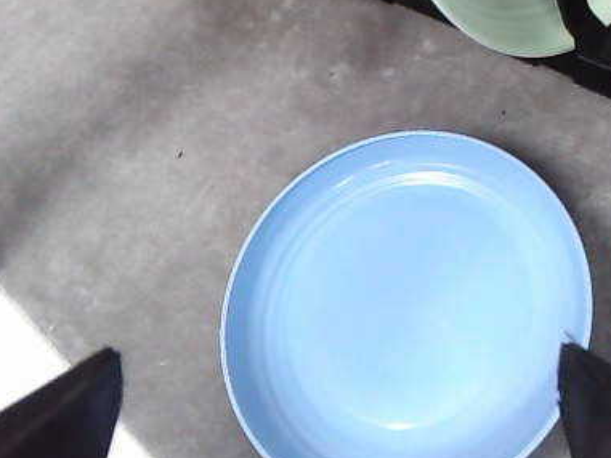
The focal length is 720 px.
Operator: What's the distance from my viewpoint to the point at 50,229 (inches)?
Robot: 21.4 in
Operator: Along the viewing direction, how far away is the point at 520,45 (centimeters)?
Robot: 36.2 cm
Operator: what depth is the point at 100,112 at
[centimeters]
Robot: 57.0 cm
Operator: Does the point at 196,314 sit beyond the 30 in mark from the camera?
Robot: no
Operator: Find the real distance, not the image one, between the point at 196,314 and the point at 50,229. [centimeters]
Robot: 15.8 cm
